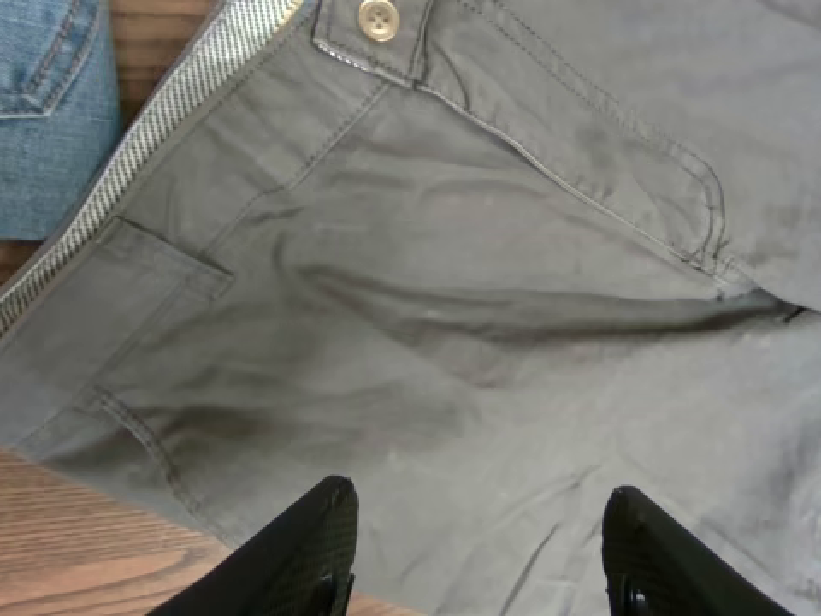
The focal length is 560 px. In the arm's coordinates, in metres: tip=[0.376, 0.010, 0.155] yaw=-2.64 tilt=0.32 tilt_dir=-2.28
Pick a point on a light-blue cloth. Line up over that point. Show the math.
Light-blue cloth: at (28, 117)
Spot straight below the gripper: (370, 264)
Offset right in the image: about -0.102 m
Offset up in the image: about 0.061 m
Image right, in the arm's axes = (cos(yaw), sin(yaw)) = (cos(-2.64), sin(-2.64)) = (-0.877, -0.481)
Image up, in the arm's axes = (-sin(yaw), cos(yaw)) = (0.481, -0.877)
Move = offset right * image right + offset up * image up = -0.102 * (-0.877, -0.481) + 0.061 * (0.481, -0.877) = (0.119, -0.004) m
Goal = tip + move = (0.376, 0.010) + (0.119, -0.004) = (0.495, 0.006) m
Distance to move = sqrt(0.119^2 + (-0.004)^2) = 0.119 m
Lined up to begin with (within 0.02 m)? 0.119 >= 0.02, so no
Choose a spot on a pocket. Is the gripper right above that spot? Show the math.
Pocket: at (12, 45)
Spot straight below the gripper: (370, 264)
Offset right in the image: about -0.101 m
Offset up in the image: about 0.080 m
Image right, in the arm's axes = (cos(yaw), sin(yaw)) = (cos(-2.64), sin(-2.64)) = (-0.877, -0.481)
Image up, in the arm's axes = (-sin(yaw), cos(yaw)) = (0.481, -0.877)
Move = offset right * image right + offset up * image up = -0.101 * (-0.877, -0.481) + 0.080 * (0.481, -0.877) = (0.127, -0.022) m
Goal = tip + move = (0.376, 0.010) + (0.127, -0.022) = (0.503, -0.012) m
Distance to move = sqrt(0.127^2 + (-0.022)^2) = 0.129 m
Lined up (within 0.02 m)? 0.129 >= 0.02, so no
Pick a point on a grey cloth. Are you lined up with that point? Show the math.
Grey cloth: at (426, 284)
Spot straight below the gripper: (370, 264)
Offset right in the image: about 0.025 m
Offset up in the image: about -0.011 m
Image right, in the arm's axes = (cos(yaw), sin(yaw)) = (cos(-2.64), sin(-2.64)) = (-0.877, -0.481)
Image up, in the arm's axes = (-sin(yaw), cos(yaw)) = (0.481, -0.877)
Move = offset right * image right + offset up * image up = 0.025 * (-0.877, -0.481) + (-0.011) * (0.481, -0.877) = (-0.027, -0.002) m
Goal = tip + move = (0.376, 0.010) + (-0.027, -0.002) = (0.349, 0.008) m
Distance to move = sqrt((-0.027)^2 + (-0.002)^2) = 0.027 m
Lined up (within 0.02 m)? 0.027 >= 0.02, so no
